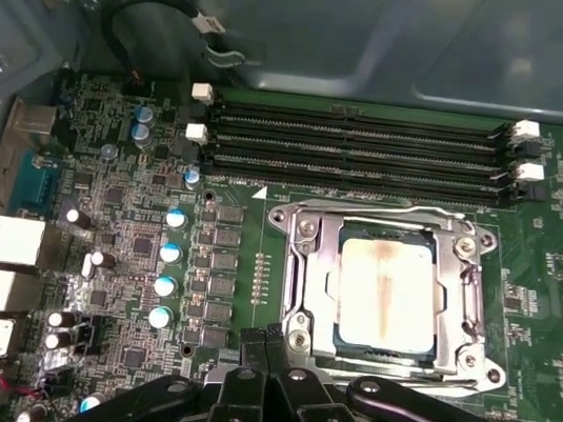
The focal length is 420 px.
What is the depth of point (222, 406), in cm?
8.9
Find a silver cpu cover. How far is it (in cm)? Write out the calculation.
Pixel: (383, 286)
Edge pixels: (284, 292), (482, 304)
Size in the image = sqrt((482 - 284)**2 + (304 - 292)**2) = 198 px
Actual size ~ 8.2 cm
Depth = focal length * actual size / size in the image = 420 * 8.2 / 198 = 17.4 cm
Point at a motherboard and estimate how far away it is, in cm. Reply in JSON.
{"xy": [173, 255], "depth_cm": 17.4}
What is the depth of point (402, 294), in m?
0.171
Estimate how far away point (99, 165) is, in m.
0.194
